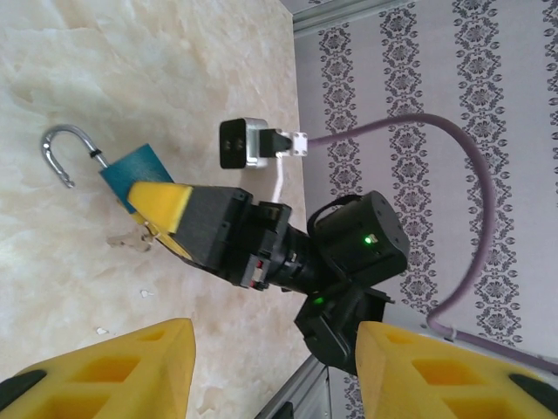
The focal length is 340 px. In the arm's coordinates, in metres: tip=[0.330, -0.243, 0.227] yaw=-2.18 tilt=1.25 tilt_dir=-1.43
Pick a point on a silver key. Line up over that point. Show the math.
Silver key: pixel (138, 239)
Spot straight below the gripper: left of the picture
Error right in the picture ≈ 0.120 m
Error up in the picture ≈ 0.058 m
Picture right, in the arm's axes = (cos(yaw), sin(yaw)) = (cos(-2.18), sin(-2.18)) = (-0.572, -0.820)
Picture up, in the arm's axes = (-sin(yaw), cos(yaw)) = (0.820, -0.572)
Move = error right × picture right + error up × picture up = 0.120 × (-0.572, -0.820) + 0.058 × (0.820, -0.572) = (-0.021, -0.132) m
Target = tip + move = (0.330, -0.243) + (-0.021, -0.132) = (0.309, -0.375) m
Length of the move = √((-0.021)² + (-0.132)²) = 0.134 m
Lined up to begin with (within 0.02 m)? 0.134 ≥ 0.02, so no
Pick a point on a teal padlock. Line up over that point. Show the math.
Teal padlock: pixel (138, 166)
Spot straight below the gripper: left of the picture
Error right in the picture ≈ 0.065 m
Error up in the picture ≈ 0.095 m
Picture right, in the arm's axes = (cos(yaw), sin(yaw)) = (cos(-2.18), sin(-2.18)) = (-0.572, -0.820)
Picture up, in the arm's axes = (-sin(yaw), cos(yaw)) = (0.820, -0.572)
Move = error right × picture right + error up × picture up = 0.065 × (-0.572, -0.820) + 0.095 × (0.820, -0.572) = (0.041, -0.108) m
Target = tip + move = (0.330, -0.243) + (0.041, -0.108) = (0.371, -0.351) m
Length of the move = √(0.041² + (-0.108)²) = 0.116 m
Lined up to begin with (within 0.02 m)? 0.116 ≥ 0.02, so no
